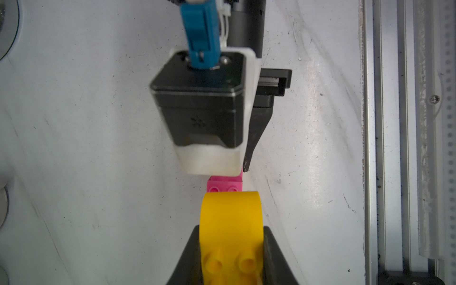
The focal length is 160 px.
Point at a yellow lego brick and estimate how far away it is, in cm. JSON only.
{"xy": [231, 218], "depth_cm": 8.2}
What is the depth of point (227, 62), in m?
0.063
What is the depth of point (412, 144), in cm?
20.0
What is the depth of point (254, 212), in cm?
8.4
